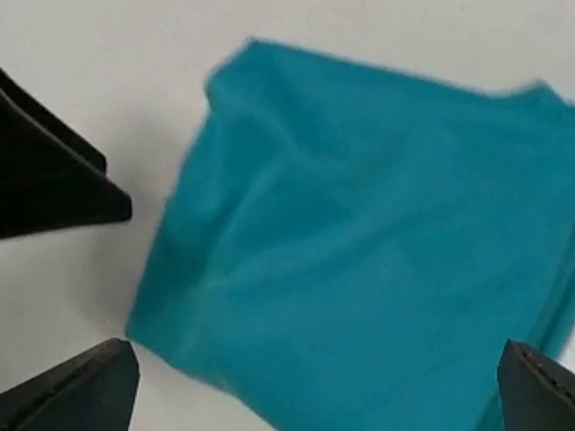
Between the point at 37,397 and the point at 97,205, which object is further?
the point at 97,205

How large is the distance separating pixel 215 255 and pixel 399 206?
0.11 metres

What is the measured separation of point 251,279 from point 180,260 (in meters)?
0.06

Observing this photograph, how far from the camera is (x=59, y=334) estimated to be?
0.47m

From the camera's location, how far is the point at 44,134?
0.31 m

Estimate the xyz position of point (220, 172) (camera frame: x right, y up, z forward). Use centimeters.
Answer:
(-3.7, 2.4, 39.4)

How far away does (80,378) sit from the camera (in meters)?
0.12

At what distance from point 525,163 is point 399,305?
8.9 centimetres

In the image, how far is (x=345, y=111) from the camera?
1.217 feet

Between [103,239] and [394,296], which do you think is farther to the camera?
[103,239]

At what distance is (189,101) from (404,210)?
0.21m

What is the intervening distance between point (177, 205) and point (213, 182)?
3.0cm

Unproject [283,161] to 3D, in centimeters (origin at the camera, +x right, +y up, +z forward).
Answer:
(-0.2, 2.8, 37.5)

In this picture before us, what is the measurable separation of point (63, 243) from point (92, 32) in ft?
0.61

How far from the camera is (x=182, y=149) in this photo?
1.556 feet

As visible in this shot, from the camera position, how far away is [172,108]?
1.626 feet

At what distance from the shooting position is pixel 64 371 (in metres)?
0.12

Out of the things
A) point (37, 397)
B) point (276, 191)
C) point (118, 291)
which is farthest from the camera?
point (118, 291)

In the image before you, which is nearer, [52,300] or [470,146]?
[470,146]

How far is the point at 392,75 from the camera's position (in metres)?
0.37

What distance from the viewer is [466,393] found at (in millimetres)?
285

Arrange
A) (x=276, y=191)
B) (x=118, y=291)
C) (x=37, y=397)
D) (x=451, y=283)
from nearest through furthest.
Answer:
(x=37, y=397)
(x=451, y=283)
(x=276, y=191)
(x=118, y=291)

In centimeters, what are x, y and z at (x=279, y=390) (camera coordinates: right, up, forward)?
(-0.4, -8.6, 32.7)
